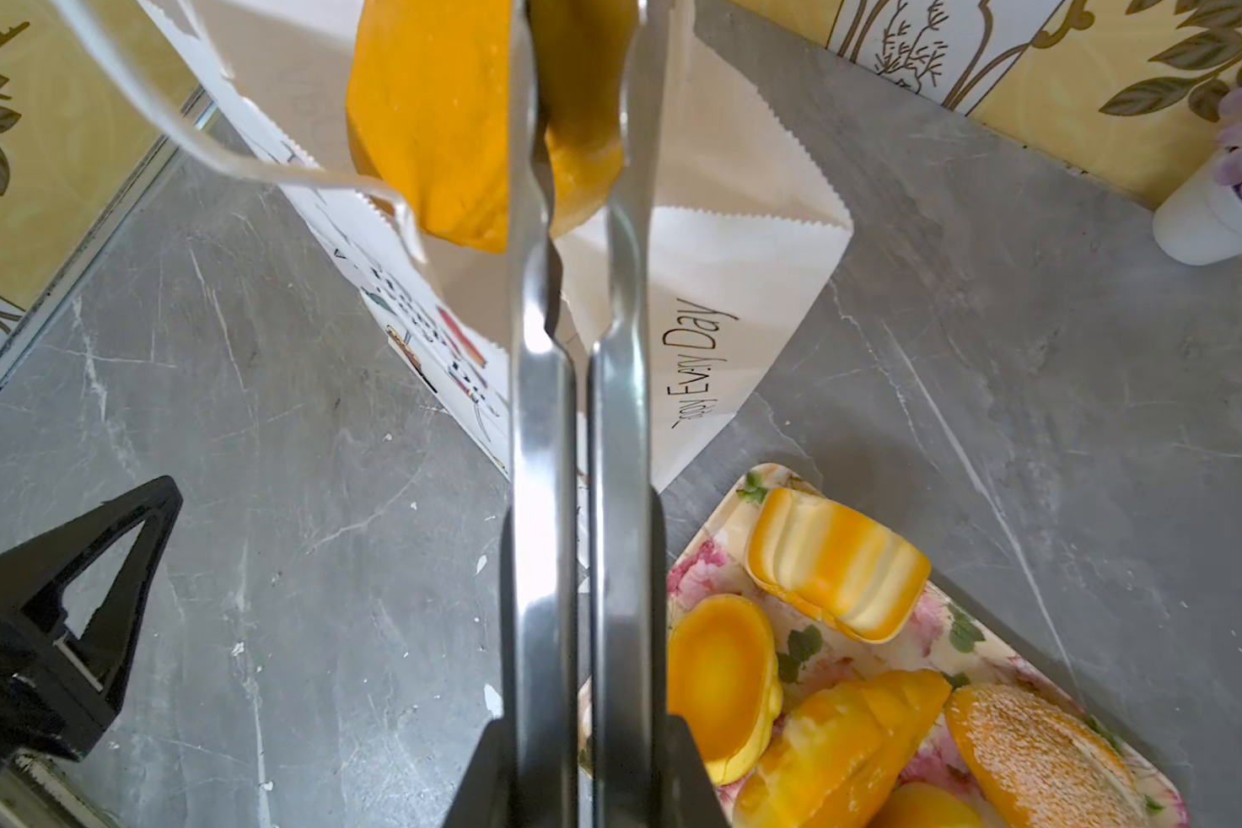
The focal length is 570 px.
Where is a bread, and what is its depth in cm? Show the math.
Position in the image: (1059, 787)
Endpoints: (1008, 824), (1109, 747)
Size in pixels = sqrt((1109 - 1008)^2 + (824 - 747)^2) = 127 px
Actual size ≈ 6.4 cm
Depth = focal length * actual size / size in pixels = 570 * 6.4 / 127 = 28.7 cm
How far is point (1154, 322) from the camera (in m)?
0.38
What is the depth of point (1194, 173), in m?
0.37
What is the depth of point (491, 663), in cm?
37.2
